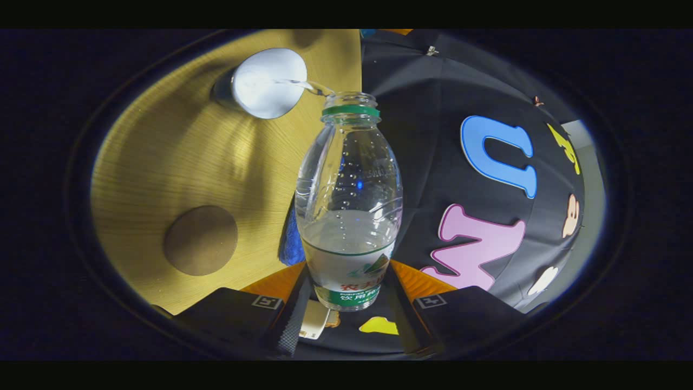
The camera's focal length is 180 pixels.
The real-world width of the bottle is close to 62mm.
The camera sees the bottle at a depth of 89mm.
